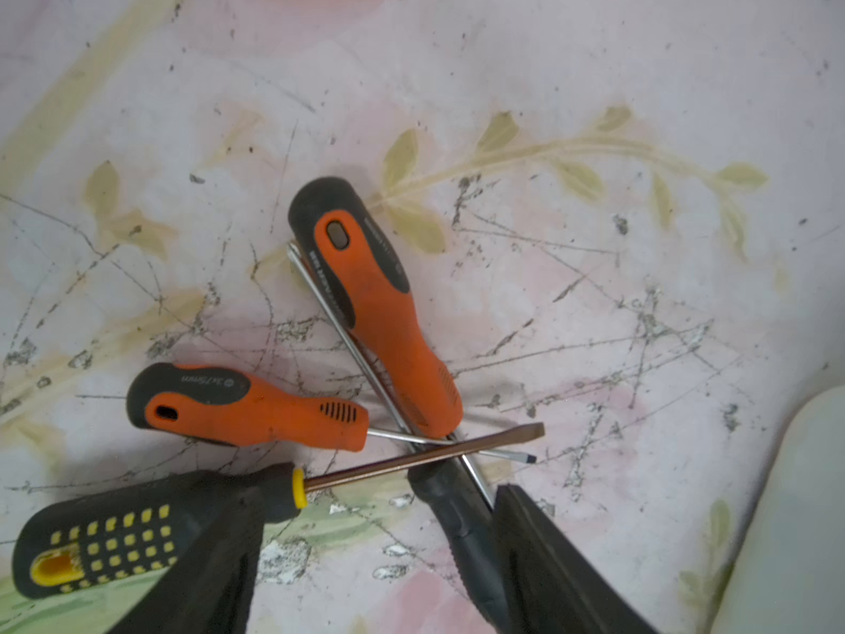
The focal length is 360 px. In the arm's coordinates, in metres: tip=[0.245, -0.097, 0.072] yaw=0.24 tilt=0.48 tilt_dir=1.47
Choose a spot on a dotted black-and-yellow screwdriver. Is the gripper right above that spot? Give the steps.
Dotted black-and-yellow screwdriver: at (105, 541)
Spot straight below the gripper: (359, 445)
Gap right in the image: about -0.084 m
Gap up in the image: about -0.022 m
Image right, in the arm's axes = (cos(yaw), sin(yaw)) = (cos(0.24), sin(0.24)) = (0.971, 0.238)
Image up, in the arm's axes = (-sin(yaw), cos(yaw)) = (-0.238, 0.971)
Move = gap right * image right + gap up * image up = -0.084 * (0.971, 0.238) + (-0.022) * (-0.238, 0.971) = (-0.076, -0.041) m
Goal = tip + move = (0.245, -0.097) + (-0.076, -0.041) = (0.169, -0.138) m
Length of the move = sqrt((-0.076)^2 + (-0.041)^2) = 0.086 m
Lined up (within 0.02 m)? 0.086 >= 0.02, so no
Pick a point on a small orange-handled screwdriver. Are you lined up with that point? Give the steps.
Small orange-handled screwdriver: at (249, 408)
Spot straight below the gripper: (359, 445)
Gap right in the image: about -0.039 m
Gap up in the image: about 0.016 m
Image right, in the arm's axes = (cos(yaw), sin(yaw)) = (cos(0.24), sin(0.24)) = (0.971, 0.238)
Image up, in the arm's axes = (-sin(yaw), cos(yaw)) = (-0.238, 0.971)
Move = gap right * image right + gap up * image up = -0.039 * (0.971, 0.238) + 0.016 * (-0.238, 0.971) = (-0.042, 0.006) m
Goal = tip + move = (0.245, -0.097) + (-0.042, 0.006) = (0.203, -0.091) m
Length of the move = sqrt((-0.042)^2 + 0.006^2) = 0.042 m
Lined up (within 0.02 m)? 0.042 >= 0.02, so no
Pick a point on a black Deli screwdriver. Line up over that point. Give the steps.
Black Deli screwdriver: at (455, 520)
Spot straight below the gripper: (359, 445)
Gap right in the image: about 0.039 m
Gap up in the image: about -0.031 m
Image right, in the arm's axes = (cos(yaw), sin(yaw)) = (cos(0.24), sin(0.24)) = (0.971, 0.238)
Image up, in the arm's axes = (-sin(yaw), cos(yaw)) = (-0.238, 0.971)
Move = gap right * image right + gap up * image up = 0.039 * (0.971, 0.238) + (-0.031) * (-0.238, 0.971) = (0.045, -0.021) m
Goal = tip + move = (0.245, -0.097) + (0.045, -0.021) = (0.290, -0.118) m
Length of the move = sqrt(0.045^2 + (-0.021)^2) = 0.050 m
Lined up before the move (within 0.02 m)? 0.050 >= 0.02, so no
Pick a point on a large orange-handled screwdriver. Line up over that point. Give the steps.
Large orange-handled screwdriver: at (382, 302)
Spot straight below the gripper: (359, 445)
Gap right in the image: about 0.007 m
Gap up in the image: about 0.051 m
Image right, in the arm's axes = (cos(yaw), sin(yaw)) = (cos(0.24), sin(0.24)) = (0.971, 0.238)
Image up, in the arm's axes = (-sin(yaw), cos(yaw)) = (-0.238, 0.971)
Move = gap right * image right + gap up * image up = 0.007 * (0.971, 0.238) + 0.051 * (-0.238, 0.971) = (-0.005, 0.051) m
Goal = tip + move = (0.245, -0.097) + (-0.005, 0.051) = (0.240, -0.046) m
Length of the move = sqrt((-0.005)^2 + 0.051^2) = 0.051 m
Lined up before the move (within 0.02 m)? 0.051 >= 0.02, so no
